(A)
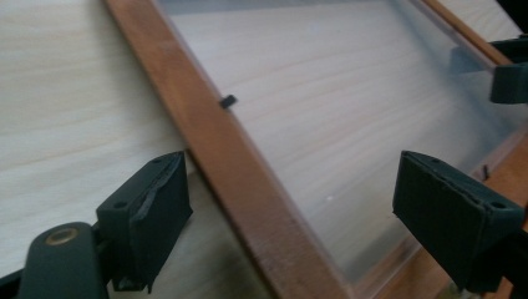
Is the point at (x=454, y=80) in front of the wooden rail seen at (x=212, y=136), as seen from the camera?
no

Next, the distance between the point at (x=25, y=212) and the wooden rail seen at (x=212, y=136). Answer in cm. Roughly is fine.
~7 cm

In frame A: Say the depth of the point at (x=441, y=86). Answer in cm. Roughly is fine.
~24 cm

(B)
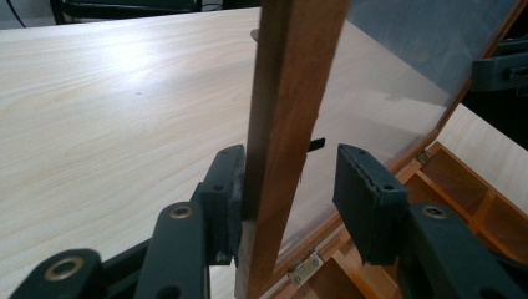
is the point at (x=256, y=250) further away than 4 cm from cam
yes

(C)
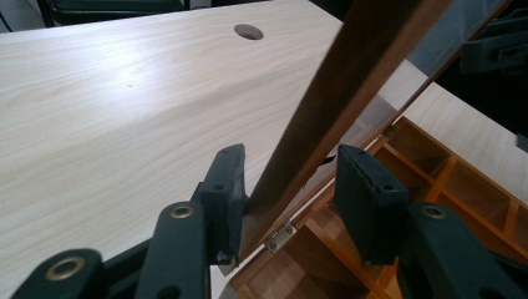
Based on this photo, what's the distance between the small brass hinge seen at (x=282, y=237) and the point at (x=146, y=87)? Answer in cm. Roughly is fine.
~23 cm

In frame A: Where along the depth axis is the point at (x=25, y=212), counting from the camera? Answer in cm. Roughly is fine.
~9 cm

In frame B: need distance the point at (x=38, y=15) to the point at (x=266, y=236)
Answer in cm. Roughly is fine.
~147 cm

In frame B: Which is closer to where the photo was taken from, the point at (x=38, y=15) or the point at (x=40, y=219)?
the point at (x=40, y=219)

